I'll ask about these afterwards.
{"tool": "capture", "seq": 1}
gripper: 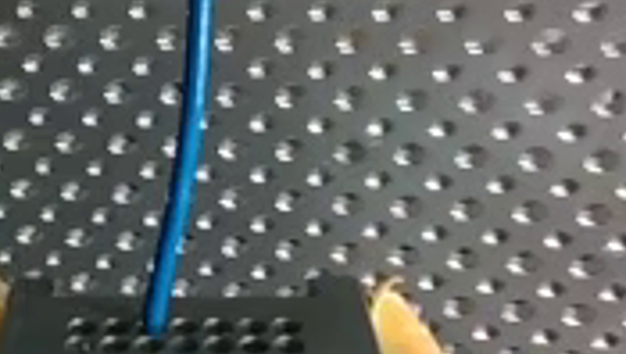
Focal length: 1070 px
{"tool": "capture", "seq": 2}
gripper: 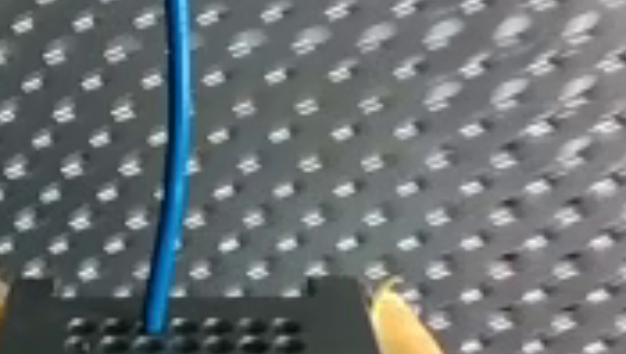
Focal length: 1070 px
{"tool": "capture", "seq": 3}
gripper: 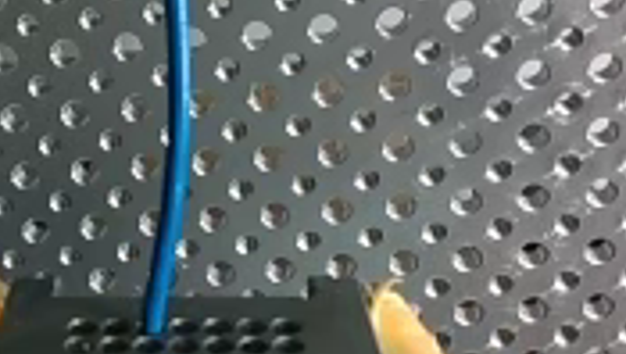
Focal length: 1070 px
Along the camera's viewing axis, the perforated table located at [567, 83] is 33.5 centimetres out.
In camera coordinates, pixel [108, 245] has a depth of 35.3 centimetres.
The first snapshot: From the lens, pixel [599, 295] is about 38.9 centimetres away.
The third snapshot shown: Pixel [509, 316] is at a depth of 36.5 centimetres.
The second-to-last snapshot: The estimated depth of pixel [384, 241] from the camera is 36.6 centimetres.
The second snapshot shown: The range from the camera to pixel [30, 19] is 33.9 centimetres.
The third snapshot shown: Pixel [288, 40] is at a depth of 32.8 centimetres.
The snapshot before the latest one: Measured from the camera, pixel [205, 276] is 37.3 centimetres away.
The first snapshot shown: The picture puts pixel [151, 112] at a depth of 37.6 centimetres.
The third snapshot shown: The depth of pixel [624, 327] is 37.1 centimetres.
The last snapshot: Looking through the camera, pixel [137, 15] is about 32.3 centimetres away.
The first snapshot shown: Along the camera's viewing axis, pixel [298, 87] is 36.6 centimetres out.
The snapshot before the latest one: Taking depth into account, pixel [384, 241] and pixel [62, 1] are 13.2 centimetres apart.
